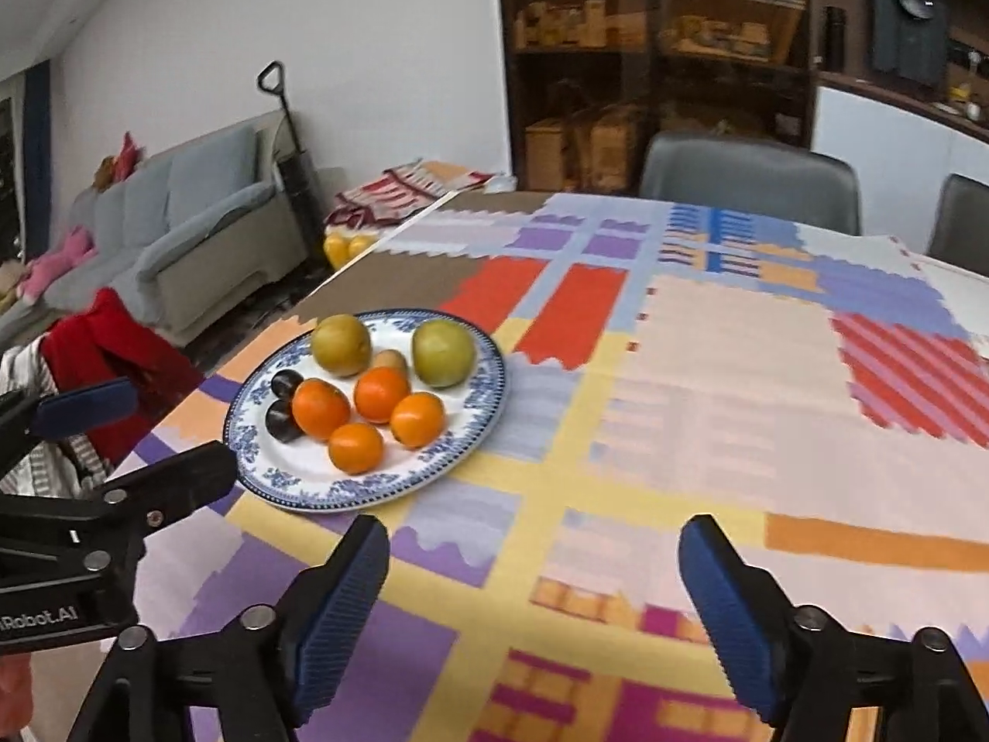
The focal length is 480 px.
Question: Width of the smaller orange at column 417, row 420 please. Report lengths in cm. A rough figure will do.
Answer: 4 cm, roughly.

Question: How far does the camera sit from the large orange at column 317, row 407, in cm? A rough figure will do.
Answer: Maybe 29 cm.

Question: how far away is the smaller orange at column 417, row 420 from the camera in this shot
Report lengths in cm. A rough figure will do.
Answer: Somewhere near 29 cm.

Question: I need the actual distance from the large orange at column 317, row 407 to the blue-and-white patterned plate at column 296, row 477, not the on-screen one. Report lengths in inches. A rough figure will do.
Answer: They're about 2 in apart.

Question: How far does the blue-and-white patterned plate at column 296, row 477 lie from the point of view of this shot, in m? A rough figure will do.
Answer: It's about 0.27 m away.

